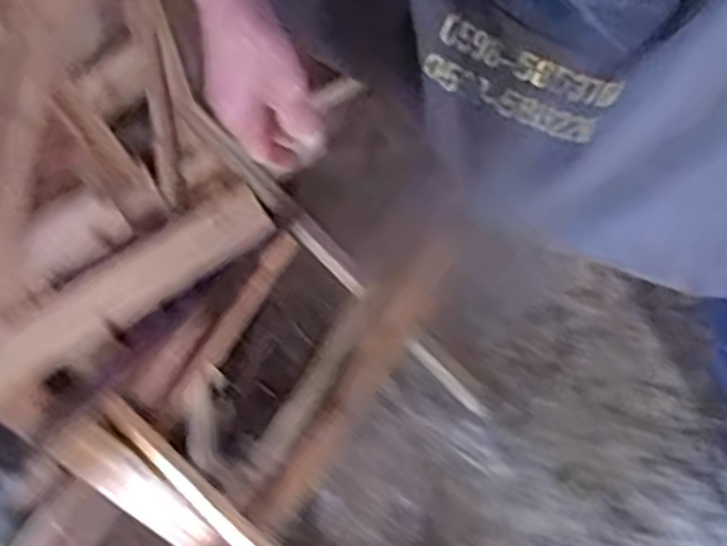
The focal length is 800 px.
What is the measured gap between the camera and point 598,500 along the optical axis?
888 millimetres

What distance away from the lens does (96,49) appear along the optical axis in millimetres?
1032

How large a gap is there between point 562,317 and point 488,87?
1.438ft

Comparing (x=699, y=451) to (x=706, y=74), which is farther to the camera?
(x=699, y=451)

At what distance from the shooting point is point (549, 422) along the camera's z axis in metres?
0.921

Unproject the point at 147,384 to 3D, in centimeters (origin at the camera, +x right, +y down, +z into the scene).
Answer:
(-23.0, 12.0, 86.8)

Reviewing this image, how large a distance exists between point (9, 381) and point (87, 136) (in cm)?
25.9

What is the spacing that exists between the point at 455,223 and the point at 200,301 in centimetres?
30.3

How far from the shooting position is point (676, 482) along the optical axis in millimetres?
885

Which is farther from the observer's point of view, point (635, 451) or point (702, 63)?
point (635, 451)

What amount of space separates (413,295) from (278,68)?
0.452 metres

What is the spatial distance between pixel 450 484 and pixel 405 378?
0.432 ft

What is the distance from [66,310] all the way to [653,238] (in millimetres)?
586

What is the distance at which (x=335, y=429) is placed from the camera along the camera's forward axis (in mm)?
859

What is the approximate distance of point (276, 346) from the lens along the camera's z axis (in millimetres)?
951

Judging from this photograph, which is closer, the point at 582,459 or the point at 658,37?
the point at 658,37

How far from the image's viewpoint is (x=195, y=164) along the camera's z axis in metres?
0.945

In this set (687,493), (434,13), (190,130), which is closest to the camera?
(434,13)

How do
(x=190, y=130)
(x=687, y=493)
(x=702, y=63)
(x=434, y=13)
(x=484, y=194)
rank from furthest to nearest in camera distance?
(x=190, y=130) > (x=687, y=493) > (x=484, y=194) > (x=434, y=13) > (x=702, y=63)

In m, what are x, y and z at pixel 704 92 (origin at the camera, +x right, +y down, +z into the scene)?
(0.205, -0.108, 0.474)

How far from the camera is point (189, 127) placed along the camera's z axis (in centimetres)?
96.8

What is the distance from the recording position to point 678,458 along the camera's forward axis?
891mm

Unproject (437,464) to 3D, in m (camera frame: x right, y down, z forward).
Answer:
(0.085, 0.220, 0.910)
